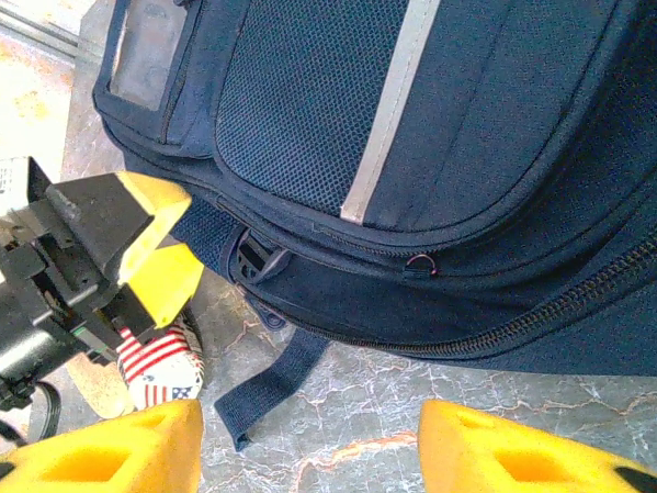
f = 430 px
[INFO] the ball at (158,367) lateral offset from jaws (cm): left: 10.6
[INFO] lateral gap from the jaws to the loose dark strap at (273,389) (cm): left: 2.2
[INFO] end effector approach distance the loose dark strap at (273,389) (cm): 12.7
[INFO] Wrist image vertical direction from the tool axis for the bag at (482,131): up
